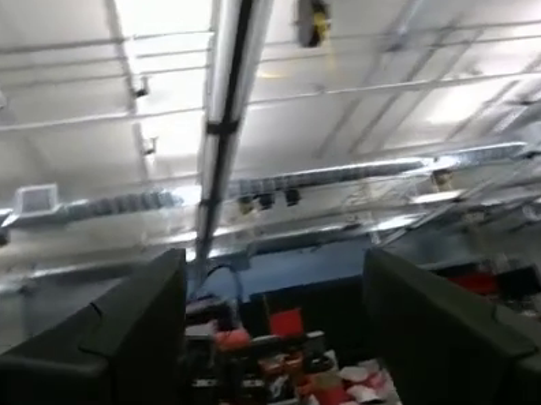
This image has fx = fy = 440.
(1) Which lies at the greater depth: the surface at column 26, row 94 or the surface at column 485, row 93? Use a full sentence.
Solution: Of the surface at column 26, row 94 and the surface at column 485, row 93, the more remote from the camera is the surface at column 485, row 93.
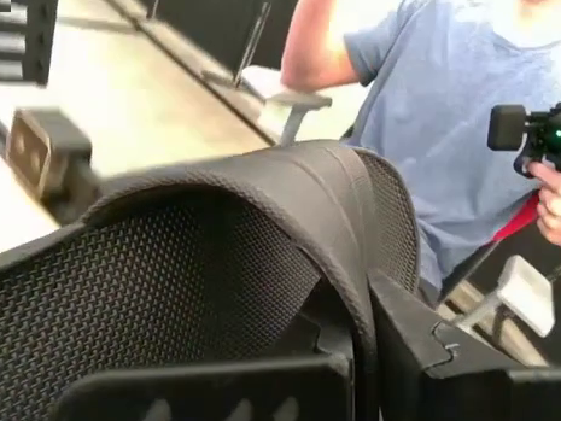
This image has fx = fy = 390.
(2) Which lies at the greater depth: the surface at column 280, row 36 or the surface at column 369, row 364? Use a full sentence.
Solution: Of the surface at column 280, row 36 and the surface at column 369, row 364, the more remote from the camera is the surface at column 280, row 36.
